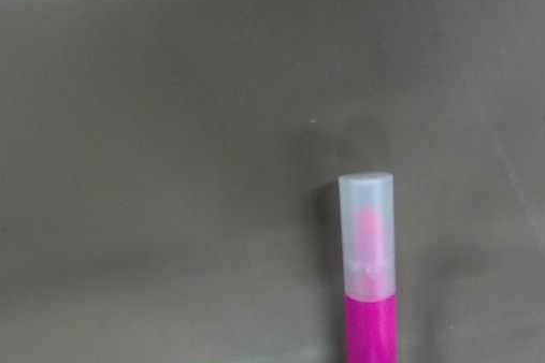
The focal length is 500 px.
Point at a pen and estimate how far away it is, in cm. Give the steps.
Position in the image: (366, 191)
Opposite edges: (347, 333), (396, 332)
Apparent size = sqrt((396 - 347)^2 + (333 - 332)^2) = 49 px
True size ≈ 1.5 cm
Distance = focal length * true size / apparent size = 500 * 1.5 / 49 = 15.3 cm
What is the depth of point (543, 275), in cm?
16.4
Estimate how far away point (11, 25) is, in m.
0.14
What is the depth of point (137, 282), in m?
0.16
